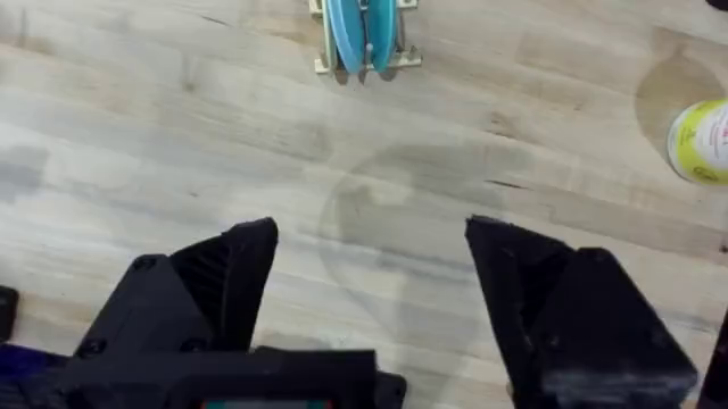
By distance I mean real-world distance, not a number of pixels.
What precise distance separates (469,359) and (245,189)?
0.362m

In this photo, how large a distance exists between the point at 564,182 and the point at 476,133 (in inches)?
5.16

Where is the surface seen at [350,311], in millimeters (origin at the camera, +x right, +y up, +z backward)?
(-23, -145, -533)

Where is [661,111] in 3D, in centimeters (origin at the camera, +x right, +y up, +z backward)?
(37.2, 11.1, -52.8)

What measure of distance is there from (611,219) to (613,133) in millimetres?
111

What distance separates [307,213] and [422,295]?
0.181 m

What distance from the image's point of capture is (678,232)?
1.780 ft

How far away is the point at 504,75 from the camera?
20.33 inches

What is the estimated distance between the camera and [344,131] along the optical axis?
1.686 feet

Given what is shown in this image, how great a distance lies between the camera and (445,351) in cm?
54.2

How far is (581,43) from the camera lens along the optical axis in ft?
1.696

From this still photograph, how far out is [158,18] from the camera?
49.4 cm

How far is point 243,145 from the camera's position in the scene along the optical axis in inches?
20.09

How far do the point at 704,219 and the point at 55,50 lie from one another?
83.7cm

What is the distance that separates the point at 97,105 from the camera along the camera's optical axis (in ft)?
1.637

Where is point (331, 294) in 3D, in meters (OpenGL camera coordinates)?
(-0.048, -0.123, -0.530)

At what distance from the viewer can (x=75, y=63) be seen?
0.494 m

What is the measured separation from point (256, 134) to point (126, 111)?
157 millimetres
